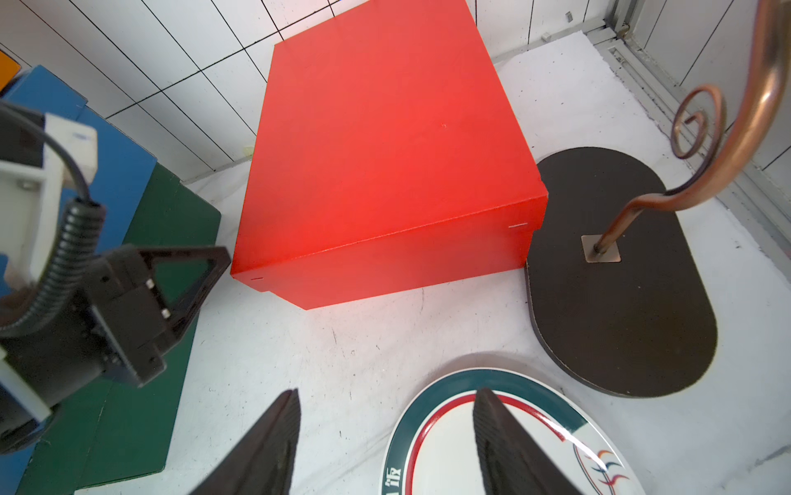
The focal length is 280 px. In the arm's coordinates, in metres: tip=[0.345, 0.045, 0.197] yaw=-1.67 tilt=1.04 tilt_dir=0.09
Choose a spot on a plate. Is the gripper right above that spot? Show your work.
Plate: at (450, 378)
Where the gripper would land: (448, 418)
Gap right in the image ≈ 0.005 m
Gap up in the image ≈ 0.029 m
Image right, in the arm's axes = (cos(yaw), sin(yaw)) = (cos(-1.67), sin(-1.67)) = (-0.099, -0.995)
Image up, in the arm's axes = (-sin(yaw), cos(yaw)) = (0.995, -0.099)
Move = gap right · image right + gap up · image up = 0.005 · (-0.099, -0.995) + 0.029 · (0.995, -0.099) = (0.028, -0.008) m
Goal = tip + move = (0.345, 0.045) + (0.028, -0.008) = (0.373, 0.037) m
Length of the move = √(0.028² + (-0.008)²) = 0.029 m
Lined up (within 0.02 m)? 0.029 ≥ 0.02, so no
